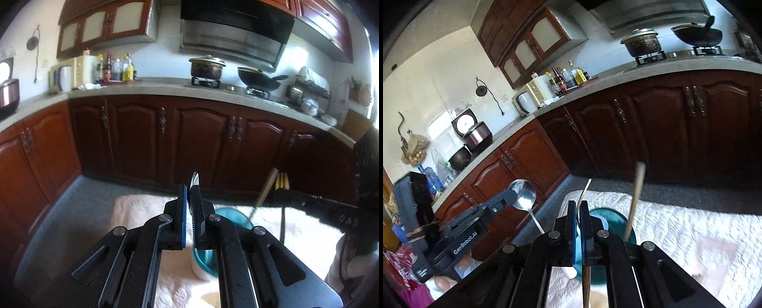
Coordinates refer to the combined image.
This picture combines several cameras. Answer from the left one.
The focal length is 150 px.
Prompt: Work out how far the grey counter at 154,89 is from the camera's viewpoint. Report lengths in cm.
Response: 70.2

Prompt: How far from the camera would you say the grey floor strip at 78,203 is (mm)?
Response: 858

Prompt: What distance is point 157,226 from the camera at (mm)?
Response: 69

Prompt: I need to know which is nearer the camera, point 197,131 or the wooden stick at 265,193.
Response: wooden stick at 265,193

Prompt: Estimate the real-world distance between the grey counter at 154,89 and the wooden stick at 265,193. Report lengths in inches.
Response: 27.9

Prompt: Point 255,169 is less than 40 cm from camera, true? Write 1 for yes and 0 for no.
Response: 0

